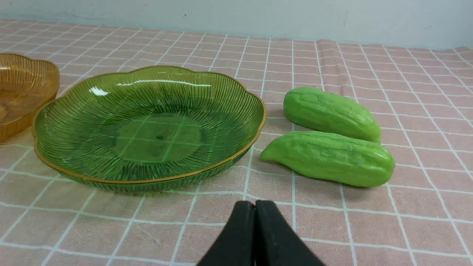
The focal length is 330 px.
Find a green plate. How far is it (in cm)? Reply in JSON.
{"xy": [147, 181], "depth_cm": 28.9}
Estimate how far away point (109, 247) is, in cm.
27.9
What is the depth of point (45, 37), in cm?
68.3
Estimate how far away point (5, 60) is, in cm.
49.1
